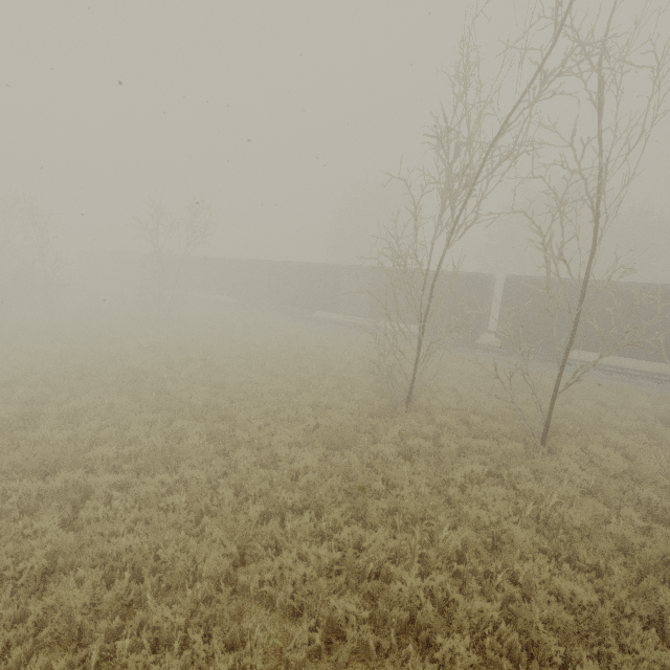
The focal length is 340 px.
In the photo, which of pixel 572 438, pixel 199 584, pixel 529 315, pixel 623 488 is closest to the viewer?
pixel 199 584

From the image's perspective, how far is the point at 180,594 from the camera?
5016 mm

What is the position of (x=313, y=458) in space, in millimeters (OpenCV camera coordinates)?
(-523, 2998, 8164)

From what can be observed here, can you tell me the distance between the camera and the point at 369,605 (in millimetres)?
5059

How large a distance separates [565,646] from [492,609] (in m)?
1.03

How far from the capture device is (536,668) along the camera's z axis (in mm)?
4348

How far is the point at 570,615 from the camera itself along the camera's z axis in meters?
4.85

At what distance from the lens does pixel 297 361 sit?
16.8m

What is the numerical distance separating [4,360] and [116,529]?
45.4 ft

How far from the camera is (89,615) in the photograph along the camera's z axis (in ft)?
14.2

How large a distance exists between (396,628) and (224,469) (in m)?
4.90

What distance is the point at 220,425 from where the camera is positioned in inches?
372

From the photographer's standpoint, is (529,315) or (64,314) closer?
(529,315)

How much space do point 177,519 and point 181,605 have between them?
1.53m

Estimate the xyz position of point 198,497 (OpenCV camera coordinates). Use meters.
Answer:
(-2.85, 3.39, 6.98)

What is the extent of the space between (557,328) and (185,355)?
20.1 m

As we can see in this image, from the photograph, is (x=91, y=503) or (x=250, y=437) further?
(x=250, y=437)

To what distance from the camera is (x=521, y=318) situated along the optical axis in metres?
20.0

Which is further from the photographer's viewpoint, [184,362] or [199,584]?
[184,362]

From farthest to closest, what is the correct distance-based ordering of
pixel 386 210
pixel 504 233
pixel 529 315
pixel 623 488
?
1. pixel 386 210
2. pixel 504 233
3. pixel 529 315
4. pixel 623 488

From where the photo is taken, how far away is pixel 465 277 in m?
21.3
